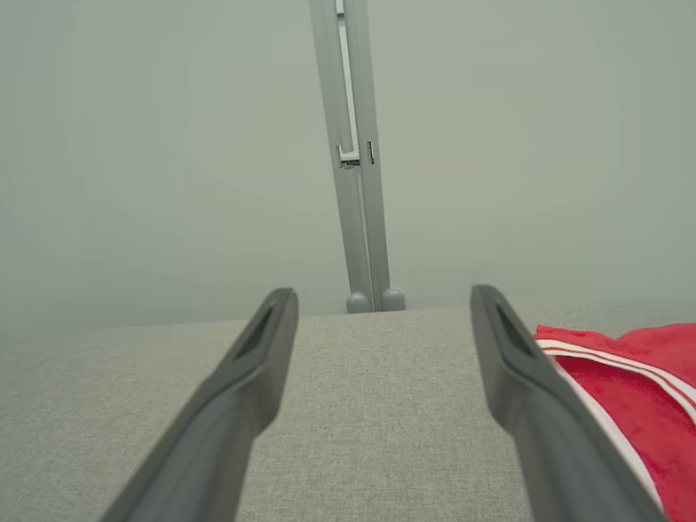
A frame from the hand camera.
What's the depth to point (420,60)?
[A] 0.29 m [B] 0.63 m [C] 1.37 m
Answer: B
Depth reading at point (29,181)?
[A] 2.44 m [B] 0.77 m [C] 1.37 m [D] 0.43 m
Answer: B
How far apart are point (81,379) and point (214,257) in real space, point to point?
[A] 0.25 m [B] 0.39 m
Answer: B
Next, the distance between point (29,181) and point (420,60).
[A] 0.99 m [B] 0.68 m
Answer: B
